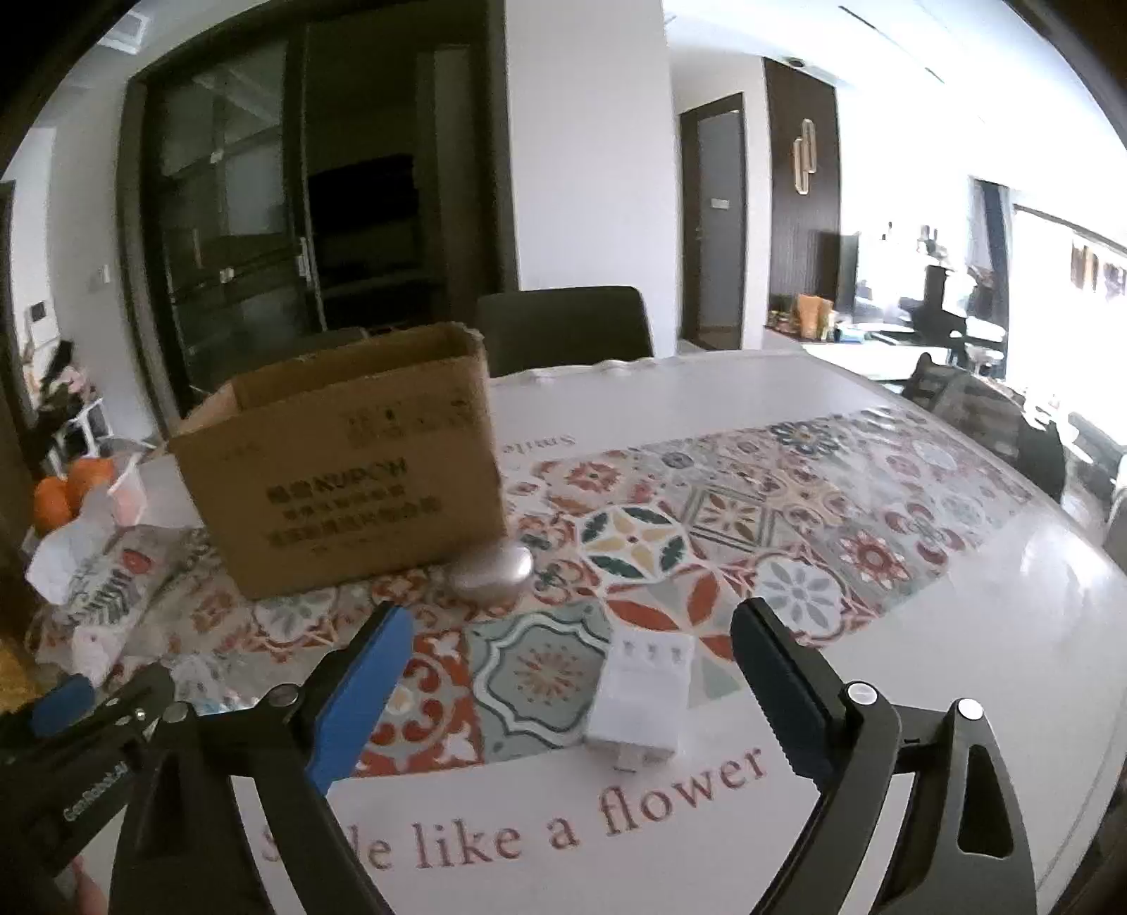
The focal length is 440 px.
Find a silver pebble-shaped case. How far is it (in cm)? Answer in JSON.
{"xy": [492, 569], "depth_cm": 28.4}
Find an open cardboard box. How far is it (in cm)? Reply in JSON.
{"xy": [351, 464], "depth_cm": 25.4}
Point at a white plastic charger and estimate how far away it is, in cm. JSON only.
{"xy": [643, 687], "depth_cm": 21.0}
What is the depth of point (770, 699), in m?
0.082
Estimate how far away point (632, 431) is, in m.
0.497
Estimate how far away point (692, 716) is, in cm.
20.7
